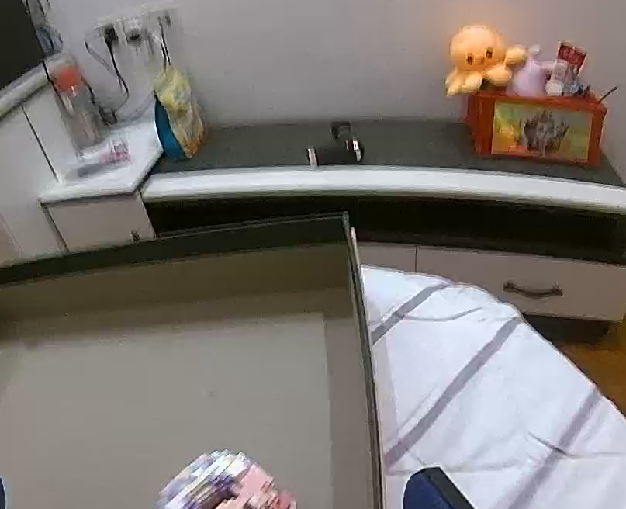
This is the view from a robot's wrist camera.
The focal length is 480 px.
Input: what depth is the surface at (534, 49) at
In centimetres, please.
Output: 95.7 cm.
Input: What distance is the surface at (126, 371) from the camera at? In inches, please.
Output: I'd say 10.7 in.
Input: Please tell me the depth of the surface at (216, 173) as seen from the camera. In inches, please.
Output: 44.1 in, roughly.
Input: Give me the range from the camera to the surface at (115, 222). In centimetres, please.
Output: Around 113.9 cm.
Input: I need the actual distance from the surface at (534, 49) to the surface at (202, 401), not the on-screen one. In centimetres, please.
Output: Somewhere around 108.2 cm.
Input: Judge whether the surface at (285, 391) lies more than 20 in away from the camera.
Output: no
